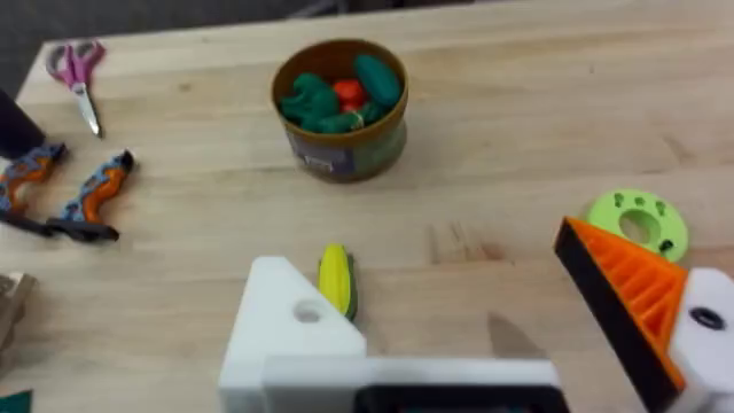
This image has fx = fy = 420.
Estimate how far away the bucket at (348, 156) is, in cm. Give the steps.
Actual span ~ 15.4 cm
Edges: (339, 39), (339, 180)
Span in pixels = 180 - 39 = 141 px
Distance from the camera = focal length * actual span / span in pixels = 420 * 15.4 / 141 = 45.9 cm
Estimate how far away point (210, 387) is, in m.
0.389
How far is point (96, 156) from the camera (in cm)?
53.0
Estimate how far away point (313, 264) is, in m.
0.436
